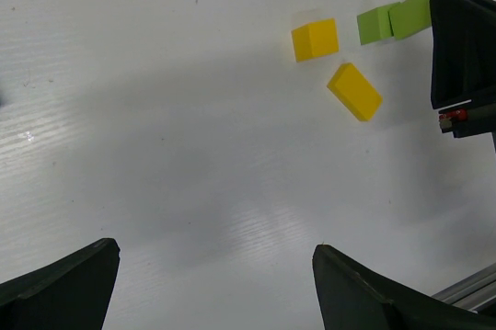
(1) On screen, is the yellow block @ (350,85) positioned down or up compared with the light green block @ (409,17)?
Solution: down
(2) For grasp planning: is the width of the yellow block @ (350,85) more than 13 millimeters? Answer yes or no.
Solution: yes
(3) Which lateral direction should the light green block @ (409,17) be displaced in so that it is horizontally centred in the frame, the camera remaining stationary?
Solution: left
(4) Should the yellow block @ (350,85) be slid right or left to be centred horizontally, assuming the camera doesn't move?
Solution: left
